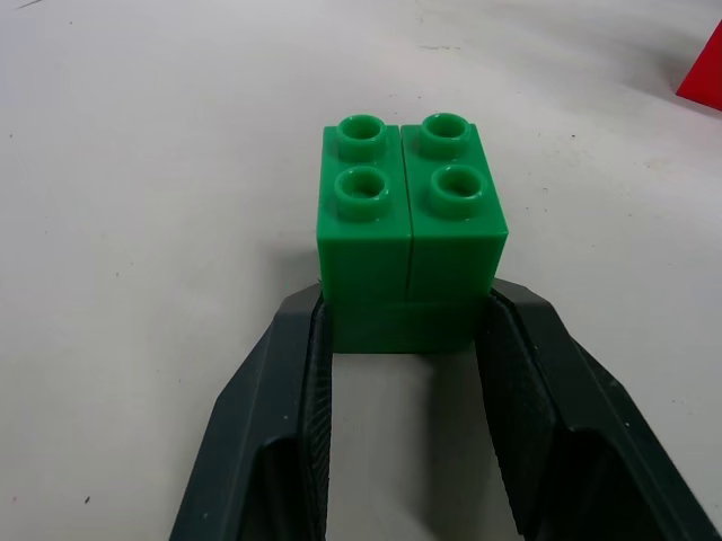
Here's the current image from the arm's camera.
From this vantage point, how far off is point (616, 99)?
6.8 inches
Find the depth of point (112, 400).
3.6 inches
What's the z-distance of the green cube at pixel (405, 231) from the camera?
3.0 inches
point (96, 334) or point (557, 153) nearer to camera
point (96, 334)
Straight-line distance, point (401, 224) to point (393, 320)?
1.0 inches
